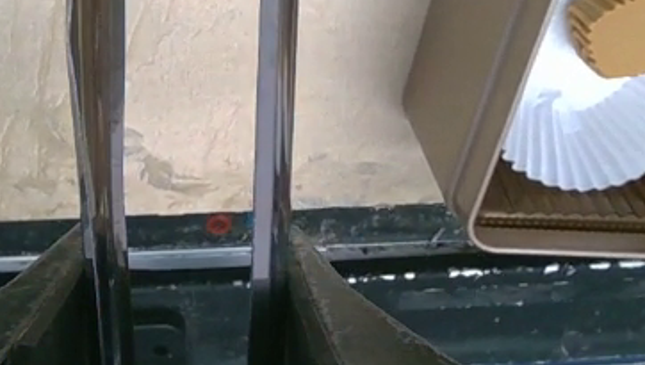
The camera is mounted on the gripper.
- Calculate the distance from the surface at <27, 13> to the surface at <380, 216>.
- 14.9 centimetres
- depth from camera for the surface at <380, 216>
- 29.8 centimetres
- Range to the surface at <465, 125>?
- 21.6 centimetres
